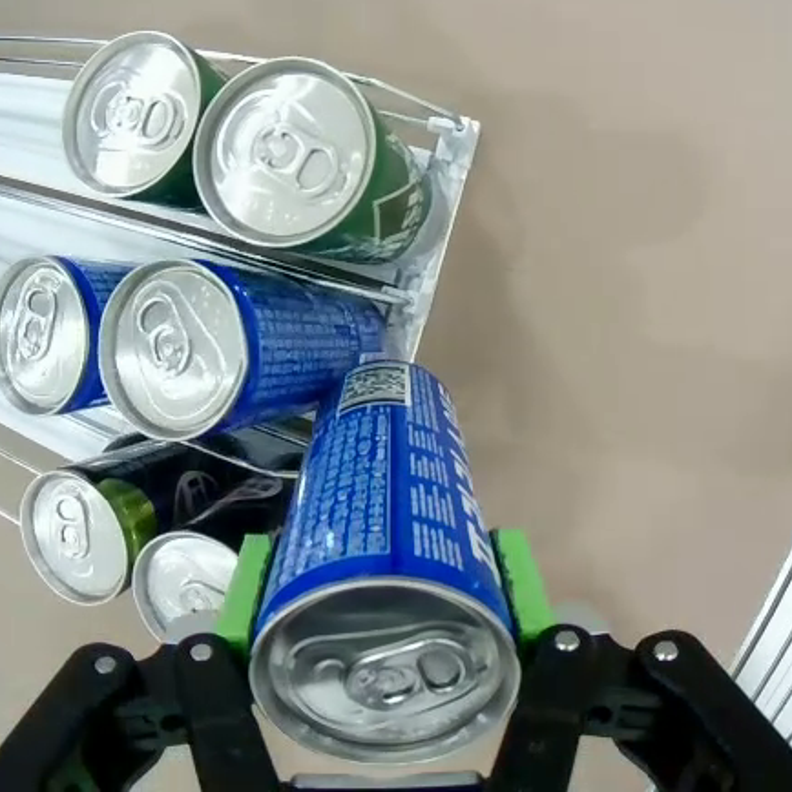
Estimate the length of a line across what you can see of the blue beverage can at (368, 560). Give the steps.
Real span ≈ 4.2 cm
Edges: (272, 560), (495, 560)
Span in the image = 495 − 272 = 223 px
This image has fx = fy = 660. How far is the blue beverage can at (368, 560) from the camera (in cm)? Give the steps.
Distance from the camera = focal length × real span / span in the image = 660 × 4.2 / 223 = 12.4 cm
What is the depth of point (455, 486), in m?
0.137
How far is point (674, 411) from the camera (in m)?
0.288
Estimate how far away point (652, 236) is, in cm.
28.2
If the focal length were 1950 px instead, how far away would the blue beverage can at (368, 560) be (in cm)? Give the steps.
Distance from the camera = focal length × real span / span in the image = 1950 × 4.2 / 223 = 36.7 cm
